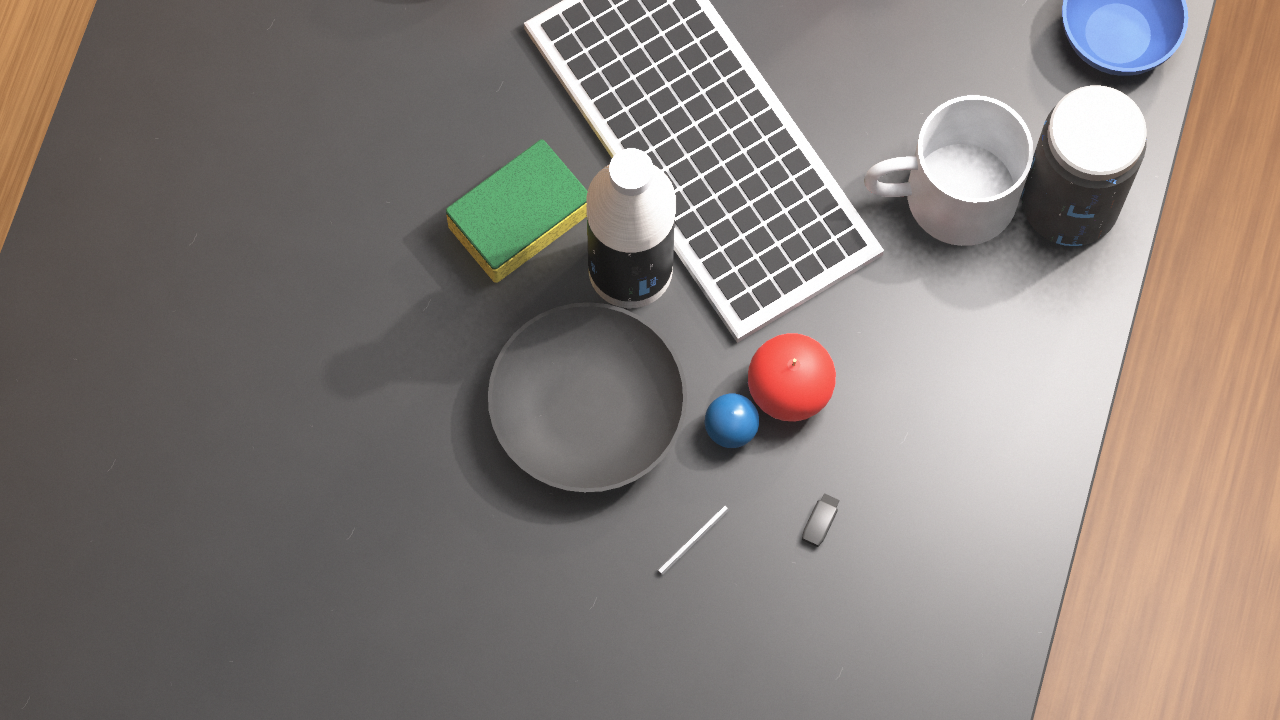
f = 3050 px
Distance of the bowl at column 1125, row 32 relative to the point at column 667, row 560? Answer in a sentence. My estimate is 0.55 m.
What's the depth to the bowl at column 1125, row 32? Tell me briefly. 2.34 m from the camera.
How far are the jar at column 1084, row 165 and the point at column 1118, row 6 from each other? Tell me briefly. Just about 0.24 m.
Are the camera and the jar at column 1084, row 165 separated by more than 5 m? no
